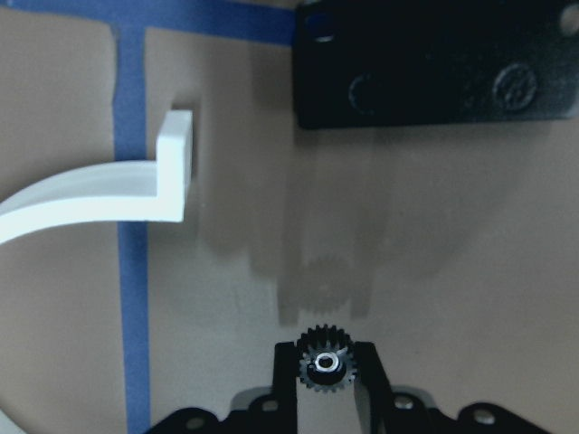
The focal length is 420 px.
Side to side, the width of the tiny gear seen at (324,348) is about 1.9 cm.
